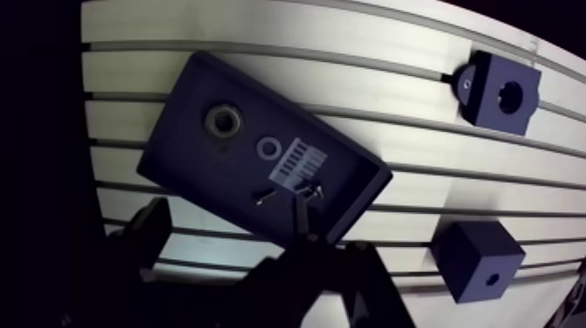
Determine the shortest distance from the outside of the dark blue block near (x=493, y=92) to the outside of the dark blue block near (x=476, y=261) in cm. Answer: 12 centimeters.
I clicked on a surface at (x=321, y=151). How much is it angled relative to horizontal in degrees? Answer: 2°.
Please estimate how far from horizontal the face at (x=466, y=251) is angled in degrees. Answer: 85°.
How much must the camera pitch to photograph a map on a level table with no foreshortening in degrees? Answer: 25°.
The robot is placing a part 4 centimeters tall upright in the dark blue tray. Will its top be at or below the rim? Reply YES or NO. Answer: NO.
